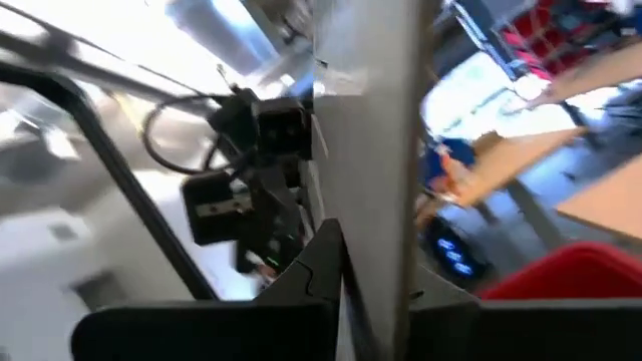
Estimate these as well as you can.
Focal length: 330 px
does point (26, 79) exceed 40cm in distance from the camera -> yes
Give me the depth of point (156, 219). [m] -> 0.684
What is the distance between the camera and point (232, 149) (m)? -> 0.349
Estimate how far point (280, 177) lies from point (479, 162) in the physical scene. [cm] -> 254.5
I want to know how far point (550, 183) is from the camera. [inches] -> 130.6
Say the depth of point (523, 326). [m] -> 0.035
